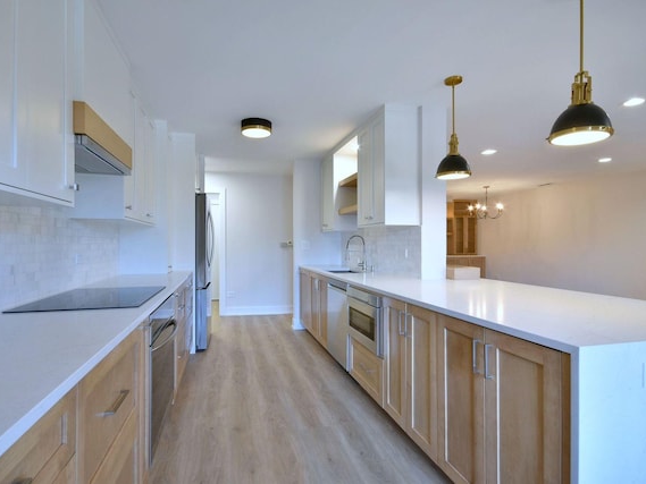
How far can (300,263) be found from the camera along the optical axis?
196 inches

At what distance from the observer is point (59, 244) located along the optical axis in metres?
2.08

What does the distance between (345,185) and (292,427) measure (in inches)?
113

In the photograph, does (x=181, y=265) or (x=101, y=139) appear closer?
(x=101, y=139)

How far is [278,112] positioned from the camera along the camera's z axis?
10.3 ft

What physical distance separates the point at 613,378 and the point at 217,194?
554cm

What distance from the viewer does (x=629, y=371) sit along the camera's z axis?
116 cm

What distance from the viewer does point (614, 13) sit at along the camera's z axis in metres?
1.81

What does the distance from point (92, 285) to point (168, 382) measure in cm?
96

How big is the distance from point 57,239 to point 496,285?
9.42 feet

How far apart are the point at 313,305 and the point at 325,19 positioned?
9.97 feet

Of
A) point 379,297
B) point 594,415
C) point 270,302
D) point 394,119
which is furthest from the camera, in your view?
point 270,302

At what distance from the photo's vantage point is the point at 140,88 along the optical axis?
8.46ft

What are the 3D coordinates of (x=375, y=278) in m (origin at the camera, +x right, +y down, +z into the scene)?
(0.46, 0.32, 3.13)

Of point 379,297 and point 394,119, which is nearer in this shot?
point 379,297

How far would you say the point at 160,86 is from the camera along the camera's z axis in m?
2.55

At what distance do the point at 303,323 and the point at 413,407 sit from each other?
288 cm

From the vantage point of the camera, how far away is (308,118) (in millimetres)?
3278

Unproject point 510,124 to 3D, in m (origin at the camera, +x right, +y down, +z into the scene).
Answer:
(1.84, -1.17, 3.53)

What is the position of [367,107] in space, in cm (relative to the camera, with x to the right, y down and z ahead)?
(37, -115, 300)

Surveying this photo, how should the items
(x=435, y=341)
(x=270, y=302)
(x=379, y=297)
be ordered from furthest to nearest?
1. (x=270, y=302)
2. (x=379, y=297)
3. (x=435, y=341)

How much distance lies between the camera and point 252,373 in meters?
3.26

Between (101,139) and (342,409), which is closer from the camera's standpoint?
(101,139)
